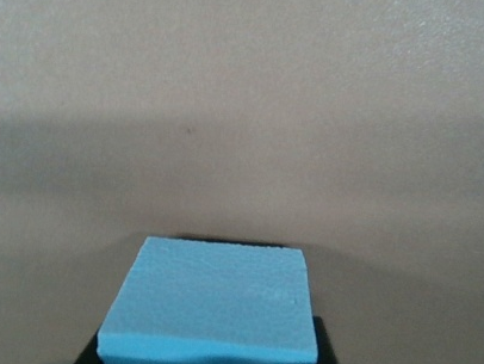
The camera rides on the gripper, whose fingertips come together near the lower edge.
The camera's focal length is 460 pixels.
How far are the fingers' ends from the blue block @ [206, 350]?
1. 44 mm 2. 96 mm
1
